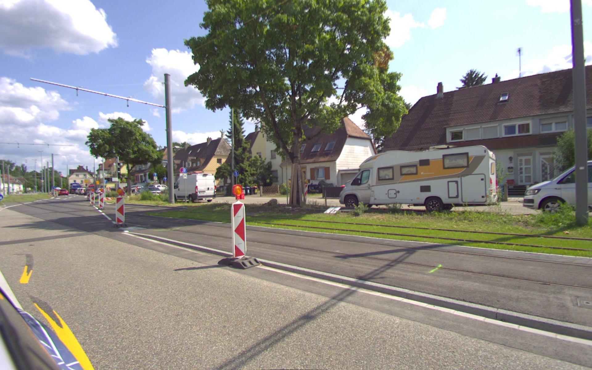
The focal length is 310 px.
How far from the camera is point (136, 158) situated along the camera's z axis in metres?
39.2

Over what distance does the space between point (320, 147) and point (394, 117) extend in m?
19.1

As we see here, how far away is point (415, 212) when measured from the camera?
14.6 meters

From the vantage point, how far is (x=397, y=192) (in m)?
14.2

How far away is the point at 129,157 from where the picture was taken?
127 ft

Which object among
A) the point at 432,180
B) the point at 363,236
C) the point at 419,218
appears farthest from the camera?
the point at 432,180

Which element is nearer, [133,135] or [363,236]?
[363,236]

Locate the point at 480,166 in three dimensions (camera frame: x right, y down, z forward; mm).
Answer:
(7455, -648, 12149)

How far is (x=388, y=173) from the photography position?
14556 millimetres

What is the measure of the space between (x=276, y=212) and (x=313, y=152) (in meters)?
21.8

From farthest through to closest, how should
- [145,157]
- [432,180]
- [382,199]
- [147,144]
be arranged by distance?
[147,144], [145,157], [382,199], [432,180]

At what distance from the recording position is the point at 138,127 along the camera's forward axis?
38.9 m

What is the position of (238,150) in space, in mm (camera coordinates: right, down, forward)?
(-6179, -3815, 35918)

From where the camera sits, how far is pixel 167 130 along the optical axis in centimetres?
2374

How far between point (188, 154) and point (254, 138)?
23.8m

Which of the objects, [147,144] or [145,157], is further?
[147,144]

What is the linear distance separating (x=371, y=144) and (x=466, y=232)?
1182 inches

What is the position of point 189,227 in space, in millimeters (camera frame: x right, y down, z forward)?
(-4020, 1675, 12101)

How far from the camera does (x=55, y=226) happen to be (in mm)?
13581

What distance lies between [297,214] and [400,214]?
5038mm

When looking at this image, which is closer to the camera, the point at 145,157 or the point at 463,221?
the point at 463,221

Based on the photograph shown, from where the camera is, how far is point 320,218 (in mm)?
13511

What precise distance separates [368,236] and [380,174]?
6.64 m
